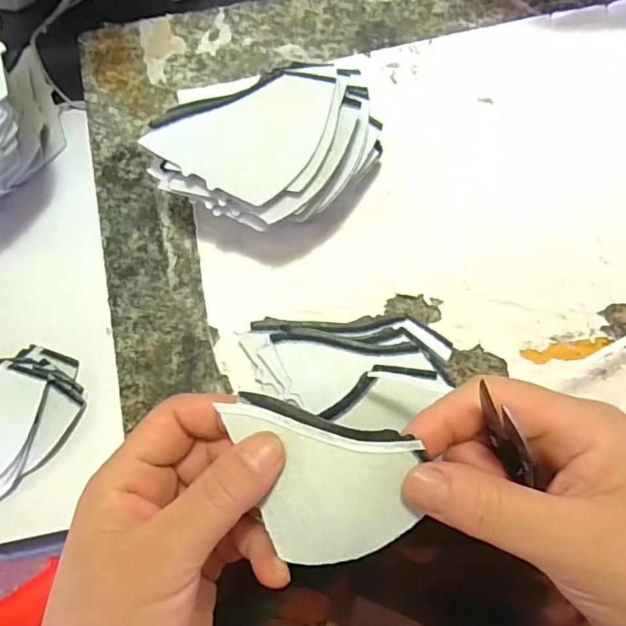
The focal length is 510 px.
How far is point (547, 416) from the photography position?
0.185 metres

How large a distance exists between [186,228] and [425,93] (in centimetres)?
15.8

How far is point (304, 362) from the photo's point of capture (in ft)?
0.863

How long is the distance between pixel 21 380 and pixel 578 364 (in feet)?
1.022

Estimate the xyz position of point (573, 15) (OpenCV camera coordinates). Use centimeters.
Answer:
(15.3, -17.5, 29.8)

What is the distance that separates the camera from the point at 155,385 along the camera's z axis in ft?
0.921

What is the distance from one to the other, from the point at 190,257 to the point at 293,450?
0.445 ft

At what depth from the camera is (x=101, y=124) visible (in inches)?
11.73

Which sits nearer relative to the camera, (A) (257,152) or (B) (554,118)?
(A) (257,152)

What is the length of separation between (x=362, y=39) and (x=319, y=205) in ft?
0.392

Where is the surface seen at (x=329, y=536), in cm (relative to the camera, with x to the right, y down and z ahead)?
(0.6, 8.8, 20.0)

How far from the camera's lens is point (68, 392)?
302mm

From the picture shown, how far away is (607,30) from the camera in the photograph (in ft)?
0.973

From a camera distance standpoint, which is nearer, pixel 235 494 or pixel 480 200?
pixel 235 494

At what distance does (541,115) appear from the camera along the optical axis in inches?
11.49

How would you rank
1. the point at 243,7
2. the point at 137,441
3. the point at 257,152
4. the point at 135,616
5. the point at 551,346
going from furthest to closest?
the point at 243,7 → the point at 551,346 → the point at 257,152 → the point at 137,441 → the point at 135,616

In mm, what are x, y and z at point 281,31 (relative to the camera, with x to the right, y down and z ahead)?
(-19, -168, 302)

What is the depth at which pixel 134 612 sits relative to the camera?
17.1 centimetres

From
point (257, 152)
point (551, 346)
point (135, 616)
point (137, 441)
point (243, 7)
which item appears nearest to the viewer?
point (135, 616)

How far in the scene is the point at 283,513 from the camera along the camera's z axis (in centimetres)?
20.4

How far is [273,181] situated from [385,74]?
0.111 m

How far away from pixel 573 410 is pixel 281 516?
0.388ft

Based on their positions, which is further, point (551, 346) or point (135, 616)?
point (551, 346)
